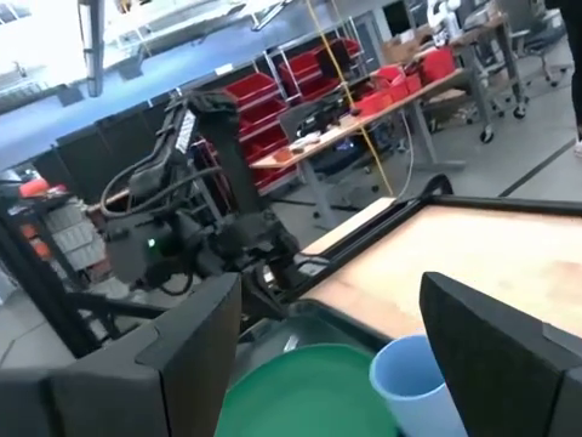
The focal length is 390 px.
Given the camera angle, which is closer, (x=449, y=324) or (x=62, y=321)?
(x=449, y=324)

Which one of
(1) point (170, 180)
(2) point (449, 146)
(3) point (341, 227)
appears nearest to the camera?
(1) point (170, 180)

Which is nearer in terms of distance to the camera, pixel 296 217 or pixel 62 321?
pixel 62 321

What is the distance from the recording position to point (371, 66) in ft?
15.005

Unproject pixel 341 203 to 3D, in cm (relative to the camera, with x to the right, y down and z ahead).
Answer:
(43.9, -13.2, 343.1)

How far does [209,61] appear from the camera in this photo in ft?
15.736

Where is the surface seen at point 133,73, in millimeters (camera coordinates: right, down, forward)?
(-1817, -1677, 4517)

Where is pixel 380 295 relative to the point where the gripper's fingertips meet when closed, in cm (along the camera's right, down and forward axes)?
(13.7, 10.9, 54.0)

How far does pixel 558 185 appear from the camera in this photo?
7.596 ft

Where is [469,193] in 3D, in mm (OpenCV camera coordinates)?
(1228, -171, 2683)

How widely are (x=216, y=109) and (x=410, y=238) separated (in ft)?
1.448

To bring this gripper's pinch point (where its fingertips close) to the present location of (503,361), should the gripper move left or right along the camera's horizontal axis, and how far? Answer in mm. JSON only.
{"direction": "right", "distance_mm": 28}

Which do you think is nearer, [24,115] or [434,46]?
[434,46]

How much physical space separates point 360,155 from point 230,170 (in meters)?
2.909

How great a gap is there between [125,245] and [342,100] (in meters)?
2.686

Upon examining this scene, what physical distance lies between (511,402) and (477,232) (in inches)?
27.10

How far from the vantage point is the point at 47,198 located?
2.325 meters

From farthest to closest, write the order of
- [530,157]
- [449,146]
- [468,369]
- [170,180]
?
[449,146], [530,157], [170,180], [468,369]

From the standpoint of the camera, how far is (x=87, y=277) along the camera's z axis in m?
2.438

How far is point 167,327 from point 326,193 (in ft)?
10.564

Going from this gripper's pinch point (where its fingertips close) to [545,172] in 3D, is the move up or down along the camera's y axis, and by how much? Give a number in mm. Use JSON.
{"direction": "up", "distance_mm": 313}

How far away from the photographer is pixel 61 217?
7.618 feet

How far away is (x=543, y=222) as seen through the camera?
0.632 m

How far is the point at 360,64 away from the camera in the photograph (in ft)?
14.499

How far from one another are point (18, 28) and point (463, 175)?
379.0 centimetres

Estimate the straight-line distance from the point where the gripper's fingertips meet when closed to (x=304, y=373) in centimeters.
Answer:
45.2

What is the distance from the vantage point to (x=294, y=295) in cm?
75.7
